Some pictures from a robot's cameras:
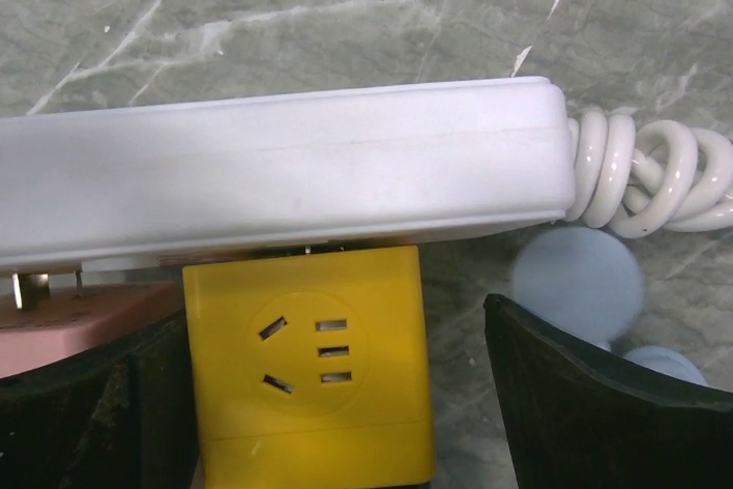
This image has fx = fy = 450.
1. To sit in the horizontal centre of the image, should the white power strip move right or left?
right
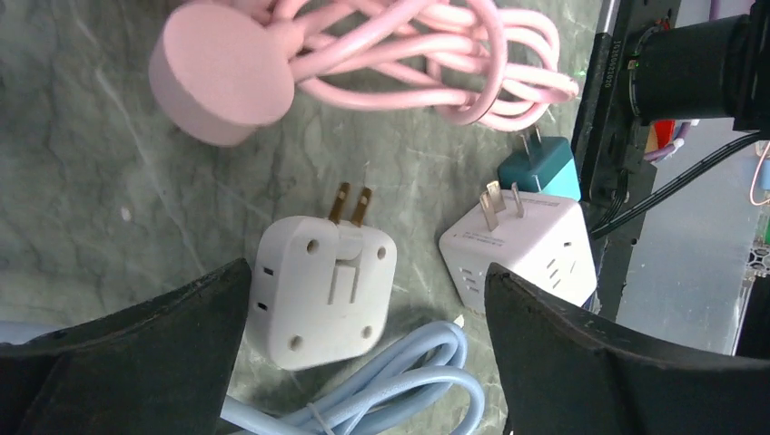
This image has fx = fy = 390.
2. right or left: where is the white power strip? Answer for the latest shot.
right
